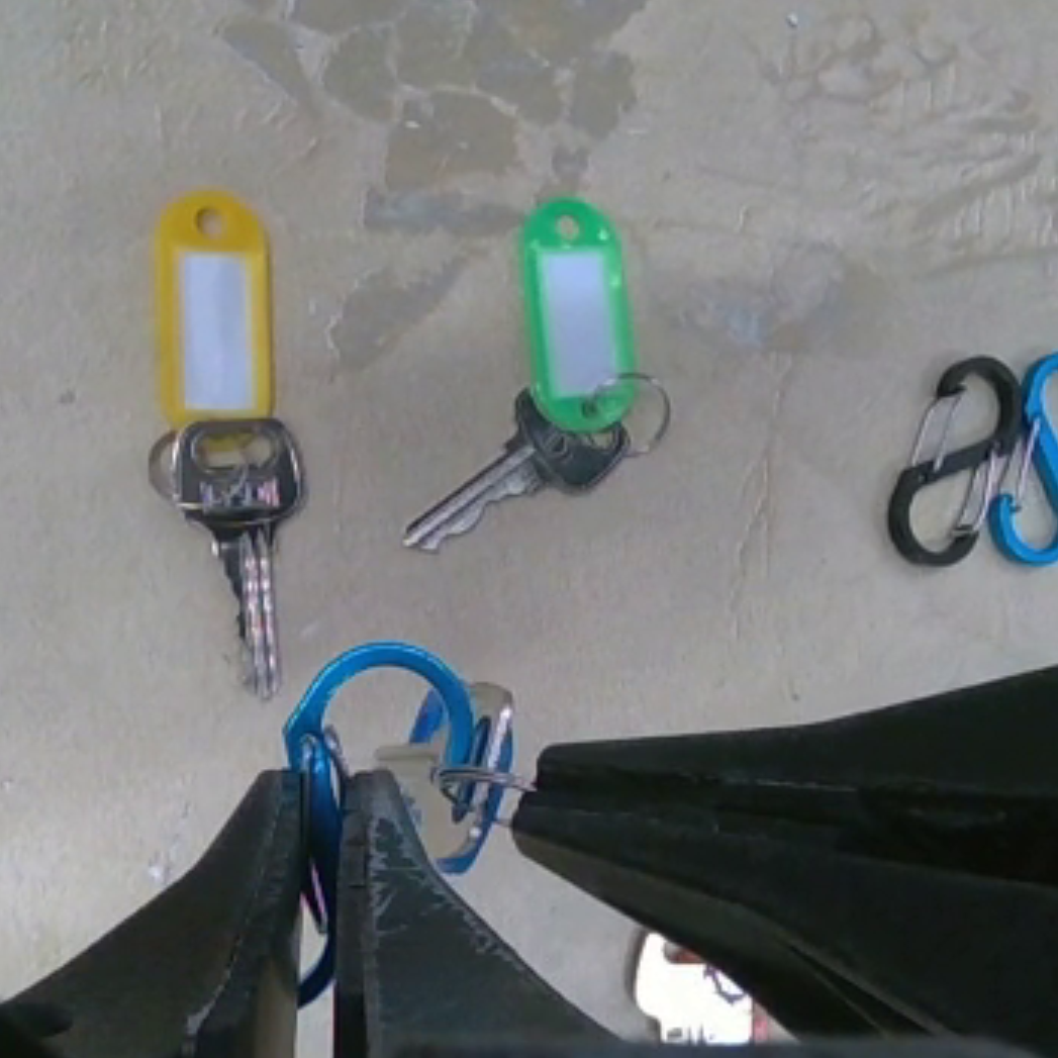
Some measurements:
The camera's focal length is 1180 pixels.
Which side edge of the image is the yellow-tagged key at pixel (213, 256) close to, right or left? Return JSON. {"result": "left"}
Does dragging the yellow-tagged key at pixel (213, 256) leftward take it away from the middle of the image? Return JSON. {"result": "yes"}
